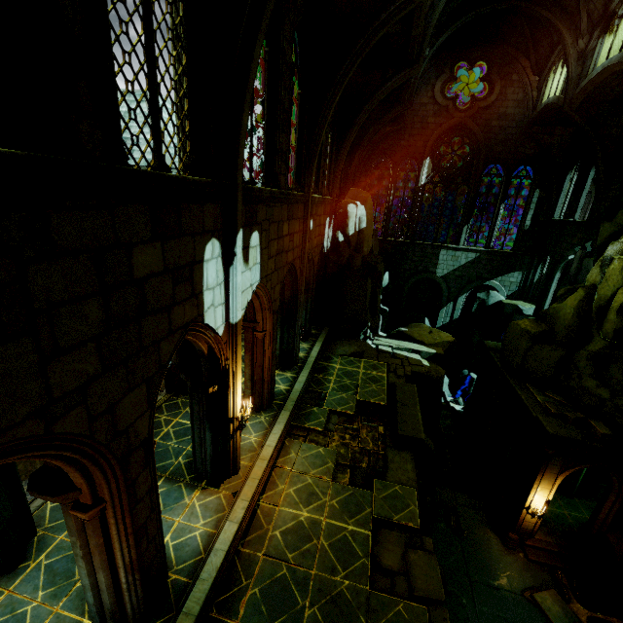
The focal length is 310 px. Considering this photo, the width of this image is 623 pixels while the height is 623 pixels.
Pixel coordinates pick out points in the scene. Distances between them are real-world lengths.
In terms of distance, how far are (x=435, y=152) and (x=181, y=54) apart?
83.7 ft

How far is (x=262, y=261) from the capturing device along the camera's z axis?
800 cm

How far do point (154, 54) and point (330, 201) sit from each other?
12756mm

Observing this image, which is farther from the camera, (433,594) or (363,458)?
(363,458)

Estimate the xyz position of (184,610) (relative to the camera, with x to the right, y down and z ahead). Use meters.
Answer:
(-2.17, 5.11, 5.32)

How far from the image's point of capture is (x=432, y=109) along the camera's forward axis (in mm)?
24234

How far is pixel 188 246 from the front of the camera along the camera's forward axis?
4.81m

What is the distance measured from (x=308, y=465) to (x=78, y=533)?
5.62m

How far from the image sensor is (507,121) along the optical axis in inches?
923

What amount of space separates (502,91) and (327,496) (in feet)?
95.8

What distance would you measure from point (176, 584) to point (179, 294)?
5.44 metres

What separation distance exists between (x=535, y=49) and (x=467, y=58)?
4.24 meters

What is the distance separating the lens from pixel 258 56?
516cm

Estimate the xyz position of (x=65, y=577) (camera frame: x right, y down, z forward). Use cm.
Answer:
(-452, 490, 573)

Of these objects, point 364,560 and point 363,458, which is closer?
point 364,560

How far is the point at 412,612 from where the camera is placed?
5.86 metres

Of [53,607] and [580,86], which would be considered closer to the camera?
[53,607]

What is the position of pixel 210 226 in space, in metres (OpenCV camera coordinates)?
(-1.73, -1.46, 5.34)

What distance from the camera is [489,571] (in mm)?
13672

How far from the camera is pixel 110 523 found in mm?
4211

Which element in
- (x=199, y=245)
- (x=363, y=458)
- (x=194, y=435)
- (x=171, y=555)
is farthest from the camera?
(x=363, y=458)

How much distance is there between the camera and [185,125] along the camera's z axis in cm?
505

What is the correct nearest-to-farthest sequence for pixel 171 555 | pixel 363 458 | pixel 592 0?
pixel 171 555 → pixel 363 458 → pixel 592 0
